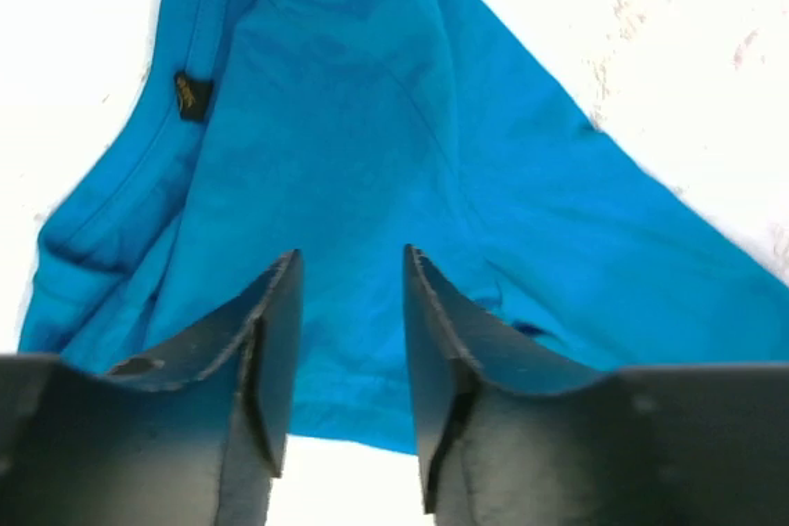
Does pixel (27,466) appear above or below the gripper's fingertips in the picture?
Below.
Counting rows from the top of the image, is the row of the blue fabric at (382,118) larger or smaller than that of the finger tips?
Smaller.
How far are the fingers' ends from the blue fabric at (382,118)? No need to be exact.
0.10 m.
